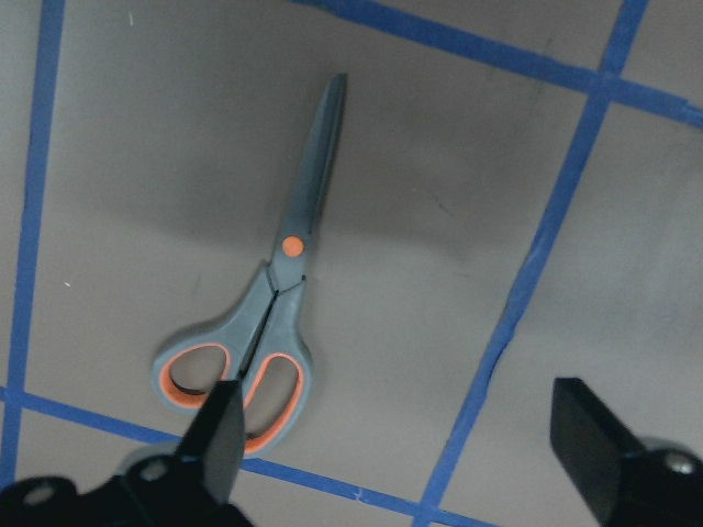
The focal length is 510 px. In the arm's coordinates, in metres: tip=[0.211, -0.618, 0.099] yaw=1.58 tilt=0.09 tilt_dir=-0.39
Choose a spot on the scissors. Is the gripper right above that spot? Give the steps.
Scissors: pixel (257, 334)
Spot straight below the gripper: (395, 284)
Offset right in the image ≈ -0.068 m
Offset up in the image ≈ -0.023 m
Image right, in the arm's axes = (cos(yaw), sin(yaw)) = (cos(1.58), sin(1.58)) = (-0.009, 1.000)
Image up, in the arm's axes = (-sin(yaw), cos(yaw)) = (-1.000, -0.009)
Move = offset right * image right + offset up * image up = -0.068 * (-0.009, 1.000) + (-0.023) * (-1.000, -0.009) = (0.024, -0.068) m
Target = tip + move = (0.211, -0.618) + (0.024, -0.068) = (0.235, -0.686) m
Distance to move = sqrt(0.024^2 + (-0.068)^2) = 0.072 m
Lined up (within 0.02 m)? 0.072 >= 0.02, so no
